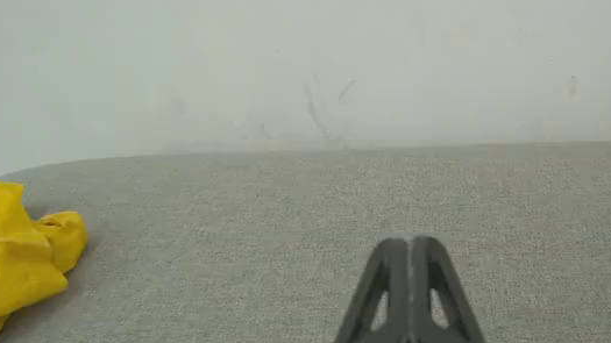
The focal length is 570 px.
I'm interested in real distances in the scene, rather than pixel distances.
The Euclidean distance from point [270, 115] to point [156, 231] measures 0.240 m.
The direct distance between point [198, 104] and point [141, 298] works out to 0.312 m.
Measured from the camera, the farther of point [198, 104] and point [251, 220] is point [198, 104].
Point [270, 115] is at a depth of 0.608 m.
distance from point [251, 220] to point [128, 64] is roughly 0.293 m
